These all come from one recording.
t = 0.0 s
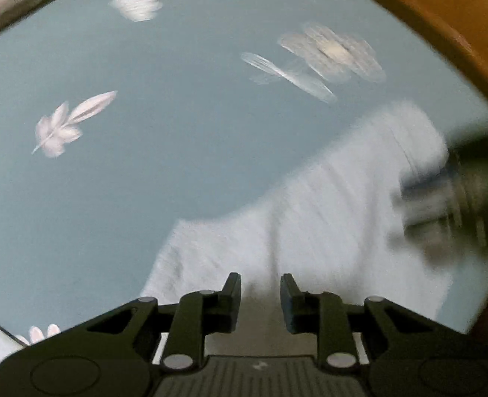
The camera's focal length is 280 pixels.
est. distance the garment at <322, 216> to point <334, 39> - 340 mm.
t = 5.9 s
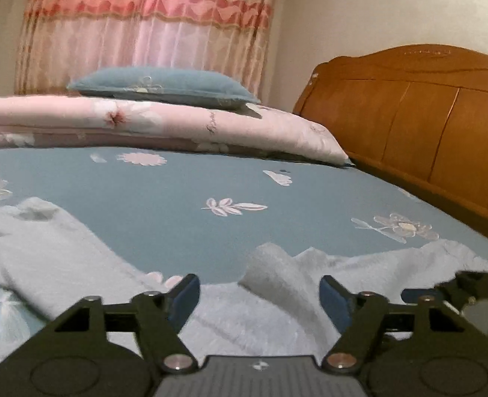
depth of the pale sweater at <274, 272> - 255 mm.
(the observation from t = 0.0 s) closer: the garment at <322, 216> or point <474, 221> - Point <474, 221>.
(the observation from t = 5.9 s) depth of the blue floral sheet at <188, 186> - 590 mm.
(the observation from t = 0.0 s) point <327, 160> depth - 304 mm.
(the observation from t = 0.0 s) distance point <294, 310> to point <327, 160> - 237 mm.
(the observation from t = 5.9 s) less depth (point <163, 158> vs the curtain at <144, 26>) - Point <163, 158>.
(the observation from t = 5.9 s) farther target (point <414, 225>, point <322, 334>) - Point <414, 225>.
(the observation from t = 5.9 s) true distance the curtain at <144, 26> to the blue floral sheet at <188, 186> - 2147 mm.
